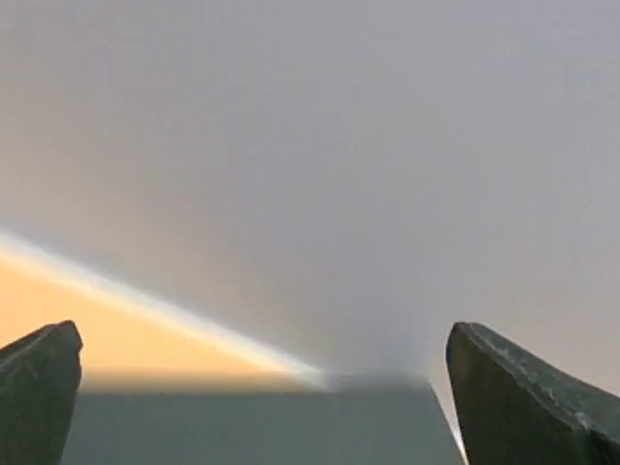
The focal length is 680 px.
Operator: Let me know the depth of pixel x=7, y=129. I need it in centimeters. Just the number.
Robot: 34.7
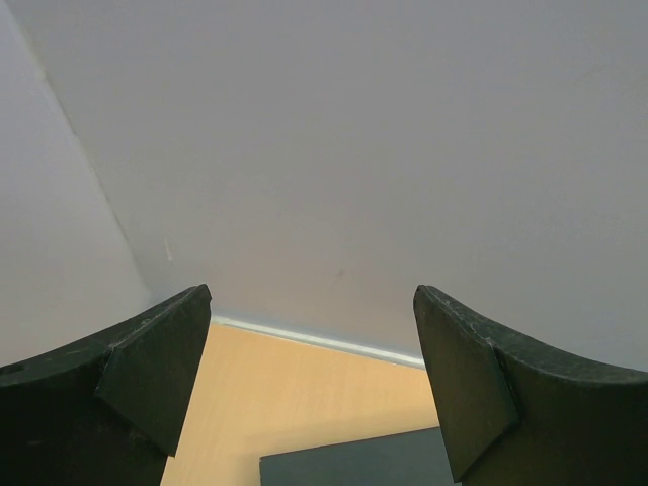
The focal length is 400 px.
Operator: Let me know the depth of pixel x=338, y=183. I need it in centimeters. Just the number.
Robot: 28.4
